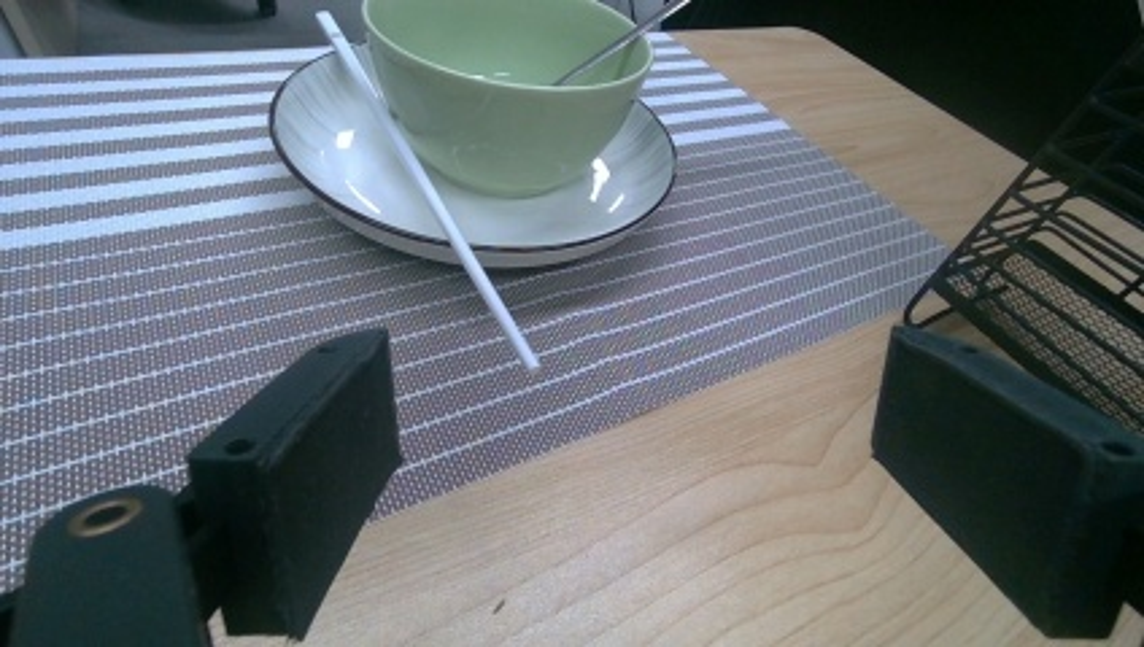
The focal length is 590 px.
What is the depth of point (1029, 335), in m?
0.282
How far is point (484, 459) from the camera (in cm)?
18.8
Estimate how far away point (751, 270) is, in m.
0.278
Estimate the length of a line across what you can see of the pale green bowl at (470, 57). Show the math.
True size ≈ 9.8 cm
Edge pixels: (387, 98), (635, 98)
Apparent size = 635 − 387 = 248 px
